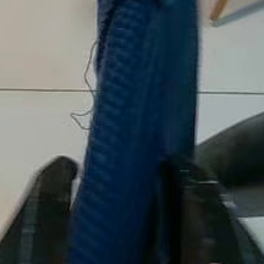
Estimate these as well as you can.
**Depth estimate for the spot at (130, 50), please. (Unit: cm) A rough figure will do. Number only.**
8

**How far into the scene is the navy fabric at (125, 181), counting from the camera? (Unit: cm) A rough figure will do. Number only.**
8

**is the spot at (106, 74) closer than 4 cm to the camera**
No

**Is the spot at (192, 197) or the spot at (259, 165) the nearer one?**
spot at (192, 197)

**The spot at (91, 182): more than 5 cm from the lens or not?**
Yes

